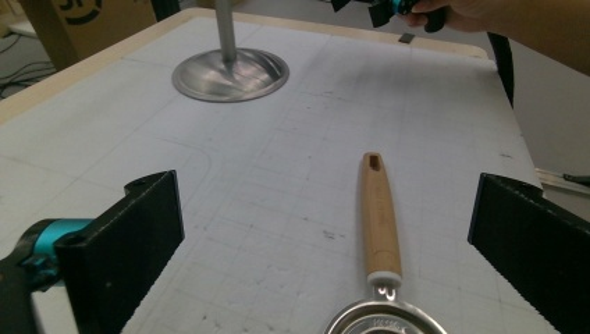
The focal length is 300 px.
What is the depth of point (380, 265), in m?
0.180
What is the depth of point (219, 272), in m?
0.193
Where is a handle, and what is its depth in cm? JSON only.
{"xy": [380, 230], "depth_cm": 19.8}
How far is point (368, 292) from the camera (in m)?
0.187
